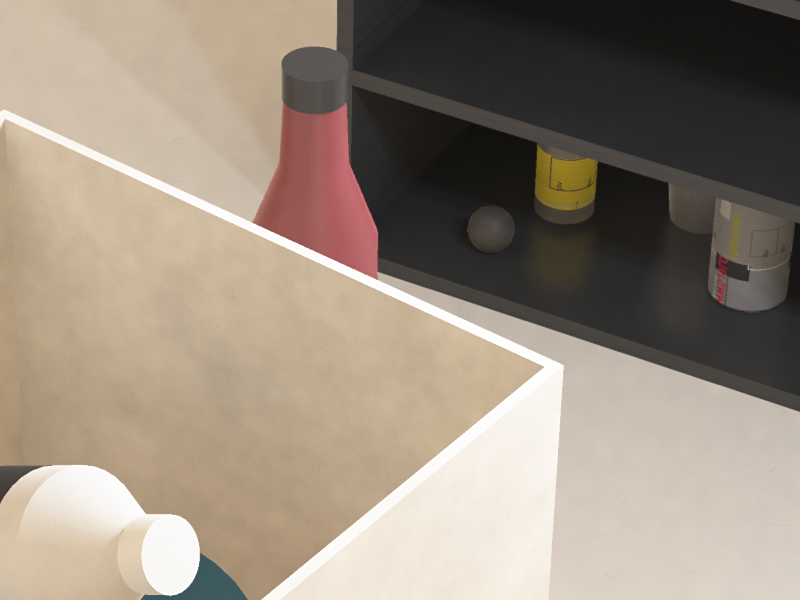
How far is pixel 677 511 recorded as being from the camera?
2.532m

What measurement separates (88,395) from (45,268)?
2.56 inches

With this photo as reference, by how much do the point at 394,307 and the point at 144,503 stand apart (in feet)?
0.734

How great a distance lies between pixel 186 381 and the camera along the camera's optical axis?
1.449m

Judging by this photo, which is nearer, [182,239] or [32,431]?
[182,239]

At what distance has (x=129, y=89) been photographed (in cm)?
300.7

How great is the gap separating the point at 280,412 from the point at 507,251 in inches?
54.15

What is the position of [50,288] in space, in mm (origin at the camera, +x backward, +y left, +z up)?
(-1479, 157, 5)

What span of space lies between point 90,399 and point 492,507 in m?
0.270

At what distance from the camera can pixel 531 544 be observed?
134.3 cm

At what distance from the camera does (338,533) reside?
1.434 m

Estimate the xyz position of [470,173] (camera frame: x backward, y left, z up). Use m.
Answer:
(-2.880, -0.062, 0.111)

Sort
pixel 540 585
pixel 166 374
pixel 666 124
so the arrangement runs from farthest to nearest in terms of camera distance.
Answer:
pixel 666 124, pixel 166 374, pixel 540 585

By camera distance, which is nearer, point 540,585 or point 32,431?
point 540,585

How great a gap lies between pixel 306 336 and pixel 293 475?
0.259 feet

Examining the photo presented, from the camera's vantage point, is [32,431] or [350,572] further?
[32,431]

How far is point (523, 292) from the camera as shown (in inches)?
107.73

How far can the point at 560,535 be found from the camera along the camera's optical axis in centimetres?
250.5

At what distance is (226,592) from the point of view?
1391 mm

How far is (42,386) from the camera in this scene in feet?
4.978

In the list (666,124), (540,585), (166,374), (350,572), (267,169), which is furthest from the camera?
(267,169)

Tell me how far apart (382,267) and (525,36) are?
231 millimetres

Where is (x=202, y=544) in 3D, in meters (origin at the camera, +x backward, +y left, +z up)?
(-1.498, 0.090, -0.112)
